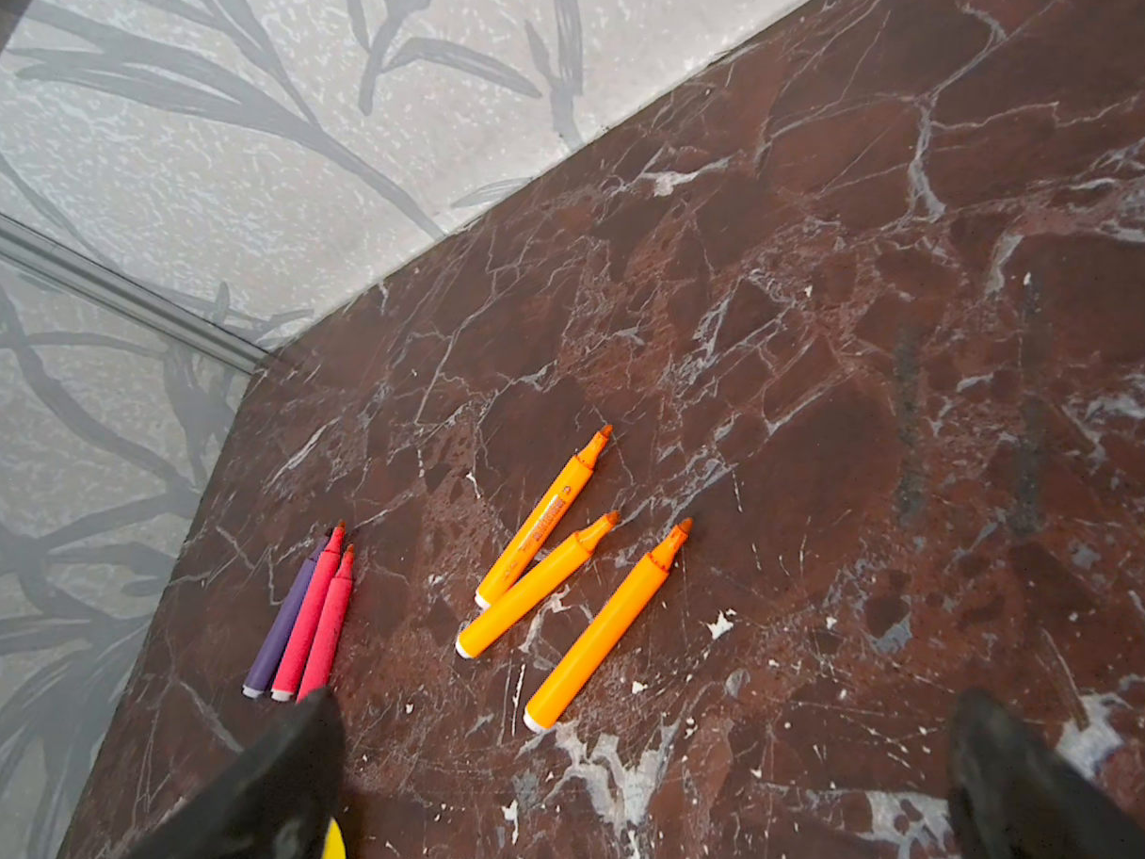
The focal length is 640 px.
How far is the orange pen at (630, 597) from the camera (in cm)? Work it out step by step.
Actual size ≈ 12.4 cm
Opposite edges: (530, 729), (690, 519)
Size in the image = √((690 − 530)² + (729 − 519)²) = 264 px
Depth = focal length × actual size / size in the image = 640 × 12.4 / 264 = 30.1 cm
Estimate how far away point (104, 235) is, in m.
0.733
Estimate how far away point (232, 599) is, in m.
0.592
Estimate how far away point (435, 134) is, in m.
0.614
